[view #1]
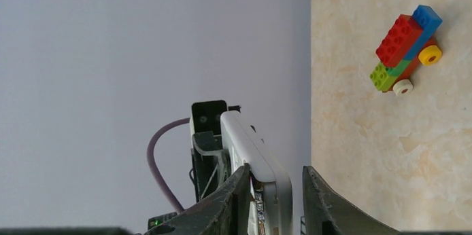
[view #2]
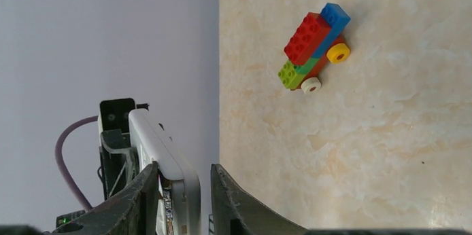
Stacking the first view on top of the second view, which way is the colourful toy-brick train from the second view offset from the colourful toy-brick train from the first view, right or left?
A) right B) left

B) left

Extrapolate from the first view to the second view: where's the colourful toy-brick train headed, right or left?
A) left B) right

A) left

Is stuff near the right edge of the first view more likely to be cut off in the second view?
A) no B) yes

A) no

